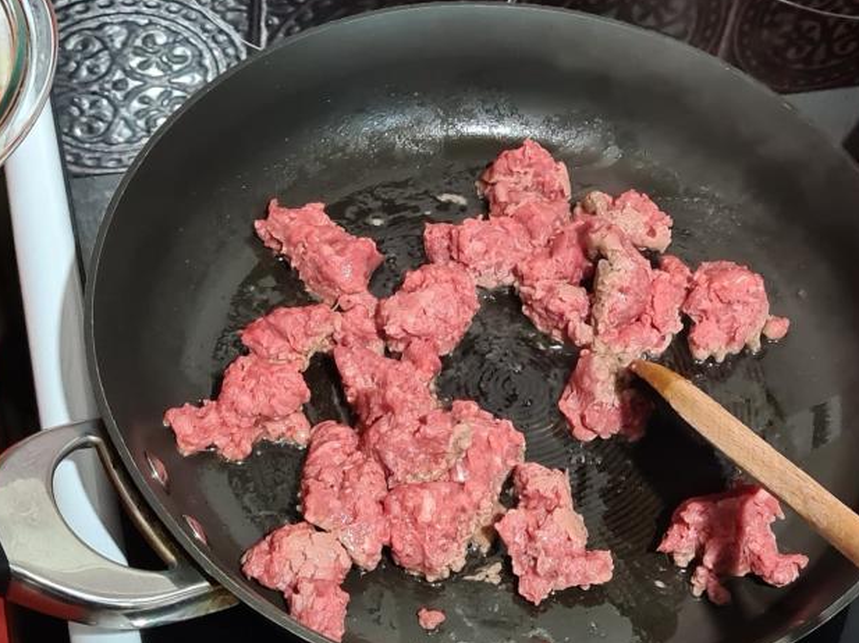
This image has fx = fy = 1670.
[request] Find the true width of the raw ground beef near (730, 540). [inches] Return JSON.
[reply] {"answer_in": 1.7}
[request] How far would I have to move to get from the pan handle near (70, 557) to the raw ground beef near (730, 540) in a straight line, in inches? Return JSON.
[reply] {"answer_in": 9.5}
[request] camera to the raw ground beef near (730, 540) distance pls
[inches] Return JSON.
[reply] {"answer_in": 24.0}
